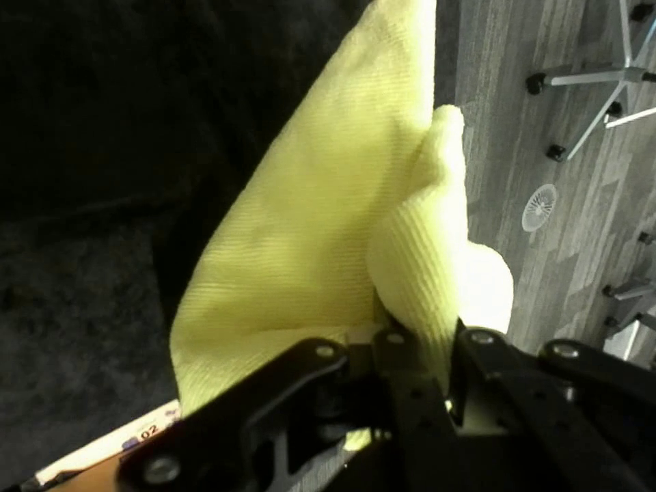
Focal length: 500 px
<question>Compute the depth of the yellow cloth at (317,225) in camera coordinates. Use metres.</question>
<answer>It's about 0.158 m away.</answer>
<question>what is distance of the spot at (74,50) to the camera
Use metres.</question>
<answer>About 0.180 m.</answer>
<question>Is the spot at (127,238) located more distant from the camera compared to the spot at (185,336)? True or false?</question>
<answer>True</answer>
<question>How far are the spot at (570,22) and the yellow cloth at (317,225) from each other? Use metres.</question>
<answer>Estimated: 1.519 m.</answer>
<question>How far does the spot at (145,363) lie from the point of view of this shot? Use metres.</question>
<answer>Maybe 0.259 m.</answer>
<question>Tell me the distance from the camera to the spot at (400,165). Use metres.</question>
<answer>Roughly 0.159 m from the viewpoint.</answer>
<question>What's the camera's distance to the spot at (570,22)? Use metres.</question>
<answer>Estimated at 1.384 m.</answer>
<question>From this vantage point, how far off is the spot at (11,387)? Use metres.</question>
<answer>I'd estimate 0.221 m.</answer>
